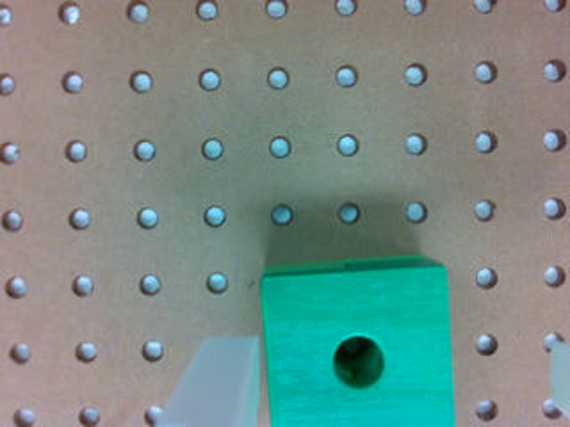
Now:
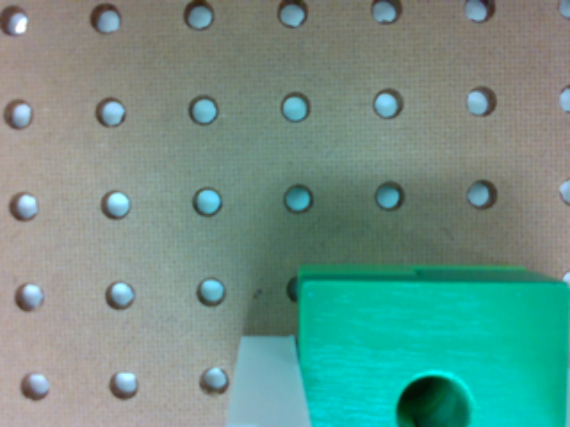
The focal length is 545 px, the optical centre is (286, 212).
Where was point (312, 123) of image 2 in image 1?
[292, 159]
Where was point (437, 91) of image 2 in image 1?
[384, 136]
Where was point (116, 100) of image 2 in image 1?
[148, 141]
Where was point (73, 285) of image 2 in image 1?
[116, 277]
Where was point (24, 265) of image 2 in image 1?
[79, 263]
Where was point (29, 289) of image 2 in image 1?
[82, 279]
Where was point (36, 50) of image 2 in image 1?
[89, 104]
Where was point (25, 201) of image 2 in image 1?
[80, 215]
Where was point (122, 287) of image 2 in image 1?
[151, 279]
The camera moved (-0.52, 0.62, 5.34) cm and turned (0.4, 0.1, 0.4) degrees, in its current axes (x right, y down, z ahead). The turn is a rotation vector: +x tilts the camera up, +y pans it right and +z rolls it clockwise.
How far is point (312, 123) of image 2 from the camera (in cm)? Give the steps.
Match in image 1: (292, 159)
Lens distortion: small
With the camera's turn undone = (292, 159) rotated by (-0.4, -0.1, -0.4) degrees = (291, 163)
Parallax in y = 163 − 123 = 40 px
Pixels from centre = 163 − 212 = -49 px
Depth = (focal length × move down − pixels from centre × move ahead) ÷ parallax = (545 × 0.62 − (-49) × 5.34) ÷ 40 = (337.9 − (-261.66)) ÷ 40 = 599.56 ÷ 40 = 15.0 cm
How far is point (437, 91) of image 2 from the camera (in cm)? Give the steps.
Match in image 1: (384, 136)
Lens distortion: small
With the camera's turn undone = (384, 136) rotated by (-0.4, -0.1, -0.4) degrees = (382, 139)
Parallax in x = 382 − 437 = -55 px
Pixels from centre = 382 − 286 = 96 px
Depth = (focal length × move right − pixels from centre × move ahead) ÷ parallax = (545 × (-0.52) − 96 × 5.34) ÷ (-55) = (-283.4 − 512.64) ÷ (-55) = -796.04 ÷ (-55) = 14.5 cm
